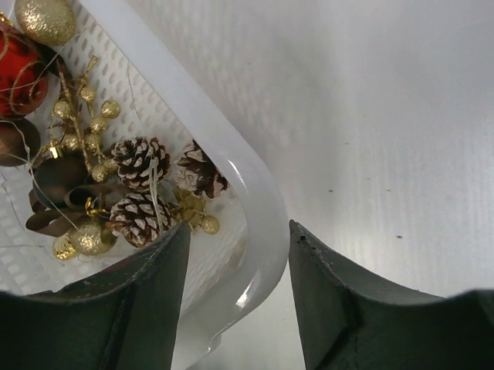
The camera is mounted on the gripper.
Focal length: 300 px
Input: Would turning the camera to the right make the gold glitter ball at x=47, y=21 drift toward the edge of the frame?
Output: yes
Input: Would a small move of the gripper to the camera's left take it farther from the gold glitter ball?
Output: no
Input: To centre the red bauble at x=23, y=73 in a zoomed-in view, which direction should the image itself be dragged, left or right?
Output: right
